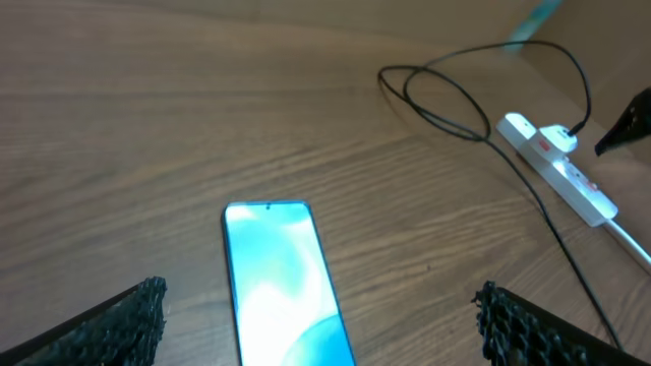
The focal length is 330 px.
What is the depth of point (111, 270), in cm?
21.6
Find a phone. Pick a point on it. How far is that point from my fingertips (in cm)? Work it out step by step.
Where the fingertips would meet: pixel (322, 301), depth ≈ 9.5 cm
Phone: pixel (290, 326), depth ≈ 22.6 cm
Ahead = object depth − fingertip depth = 22.6 − 9.5 = 13.1 cm
Right of the fingertips ≈ -2.4 cm
Down from the fingertips ≈ 6.4 cm
Total distance = √(ahead² + right² + down²) = √(13.1² + (-2.4)² + 6.4²) = 14.8 cm
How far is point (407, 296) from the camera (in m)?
0.28
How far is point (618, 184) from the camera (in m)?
0.58
